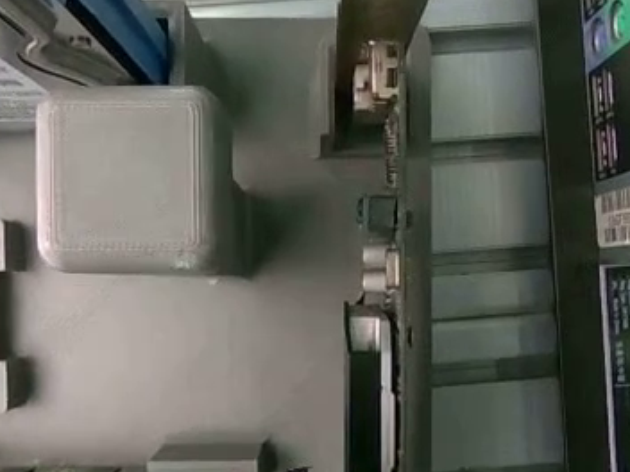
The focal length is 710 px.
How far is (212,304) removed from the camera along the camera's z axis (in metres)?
0.247

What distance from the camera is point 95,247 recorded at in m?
0.108

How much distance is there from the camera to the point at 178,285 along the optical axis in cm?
24.8

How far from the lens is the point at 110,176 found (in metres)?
0.109

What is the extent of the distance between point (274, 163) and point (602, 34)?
0.376 feet

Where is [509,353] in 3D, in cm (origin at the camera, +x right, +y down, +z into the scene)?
(7.0, 4.2, 25.0)

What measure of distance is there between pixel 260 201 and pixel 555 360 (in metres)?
0.120

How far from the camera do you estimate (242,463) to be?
220 mm

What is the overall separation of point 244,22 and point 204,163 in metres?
0.157

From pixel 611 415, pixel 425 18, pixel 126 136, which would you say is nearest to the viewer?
pixel 126 136

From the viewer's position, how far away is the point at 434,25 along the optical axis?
0.257 metres

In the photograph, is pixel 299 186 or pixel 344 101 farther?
pixel 299 186

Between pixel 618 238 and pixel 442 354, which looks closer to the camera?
pixel 618 238

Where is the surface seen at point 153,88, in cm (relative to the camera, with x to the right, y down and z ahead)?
(-2.5, -2.3, 11.2)

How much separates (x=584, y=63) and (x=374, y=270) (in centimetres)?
11.7

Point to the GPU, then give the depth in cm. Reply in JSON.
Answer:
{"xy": [373, 374], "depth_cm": 17.1}

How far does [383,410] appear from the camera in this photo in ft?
0.556

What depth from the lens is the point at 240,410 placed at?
0.244 metres
